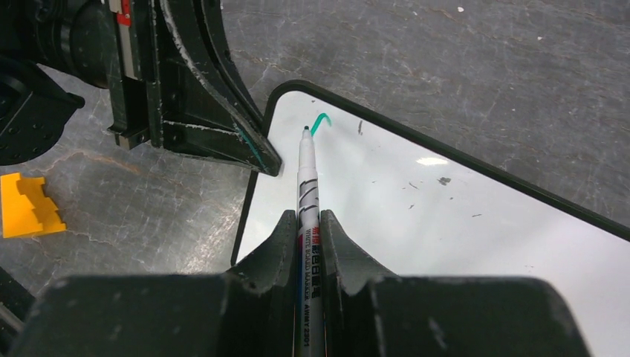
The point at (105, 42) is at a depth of 17.1 cm.
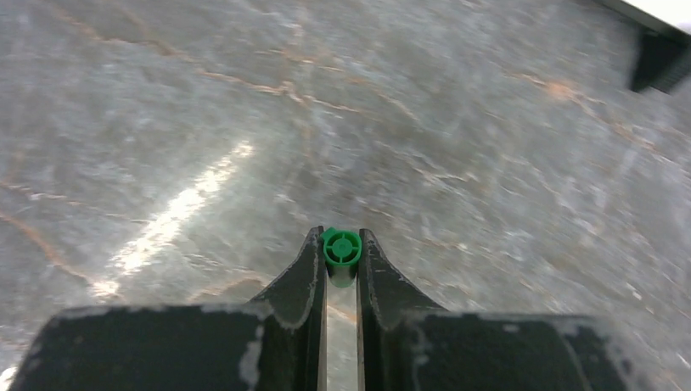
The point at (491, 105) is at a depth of 19.8 cm.
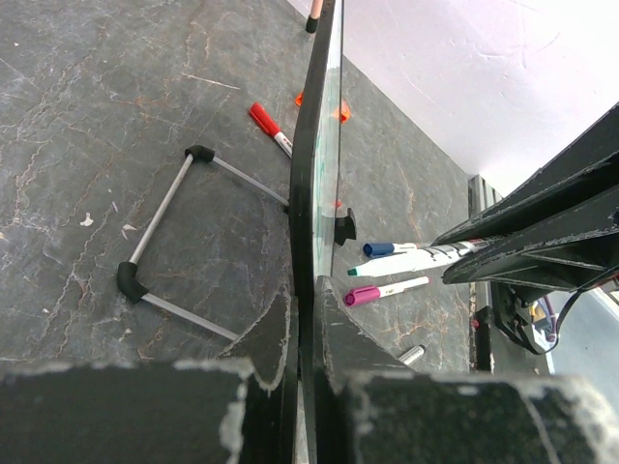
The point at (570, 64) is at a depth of 66.8 cm.
